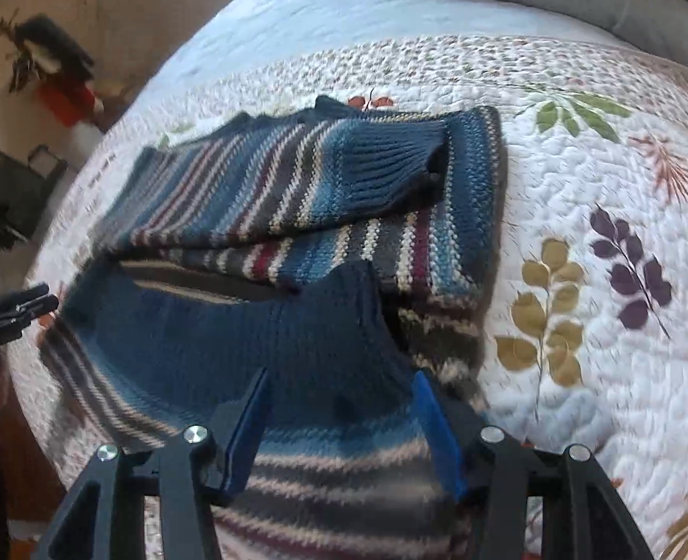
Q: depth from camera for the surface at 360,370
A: 0.155 metres
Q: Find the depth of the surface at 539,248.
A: 0.178 metres
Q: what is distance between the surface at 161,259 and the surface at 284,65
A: 0.402 metres
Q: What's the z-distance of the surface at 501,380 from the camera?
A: 0.154 metres
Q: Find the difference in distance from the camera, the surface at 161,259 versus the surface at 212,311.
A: 0.047 metres
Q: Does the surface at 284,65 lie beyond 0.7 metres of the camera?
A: no
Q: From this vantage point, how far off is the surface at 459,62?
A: 0.294 metres
